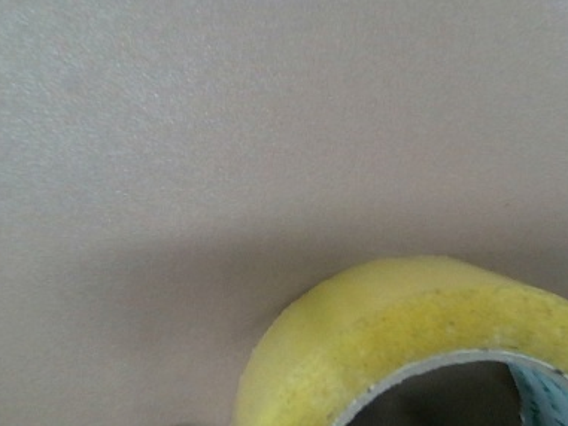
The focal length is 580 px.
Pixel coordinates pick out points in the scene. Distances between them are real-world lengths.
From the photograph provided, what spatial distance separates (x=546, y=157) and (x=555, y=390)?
0.218 ft

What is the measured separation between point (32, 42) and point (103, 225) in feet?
0.161

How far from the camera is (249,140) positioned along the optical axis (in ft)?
0.517

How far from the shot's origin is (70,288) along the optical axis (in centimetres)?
15.4

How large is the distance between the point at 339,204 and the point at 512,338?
60 mm

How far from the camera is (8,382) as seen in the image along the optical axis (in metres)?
0.154

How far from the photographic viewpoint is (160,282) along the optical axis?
15.7 centimetres

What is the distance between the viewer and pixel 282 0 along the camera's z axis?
15.7cm

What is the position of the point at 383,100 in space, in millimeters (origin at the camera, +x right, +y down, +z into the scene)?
(28, -31, 161)

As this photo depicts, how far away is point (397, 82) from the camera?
16.1 cm

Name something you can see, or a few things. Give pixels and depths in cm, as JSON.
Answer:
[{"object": "tape", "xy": [452, 312], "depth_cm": 12.1}]

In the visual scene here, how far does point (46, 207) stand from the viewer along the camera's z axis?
0.153 meters

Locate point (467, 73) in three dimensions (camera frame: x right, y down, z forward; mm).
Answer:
(51, -39, 163)

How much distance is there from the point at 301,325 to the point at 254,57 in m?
0.072

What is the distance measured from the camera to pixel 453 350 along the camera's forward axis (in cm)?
12.0
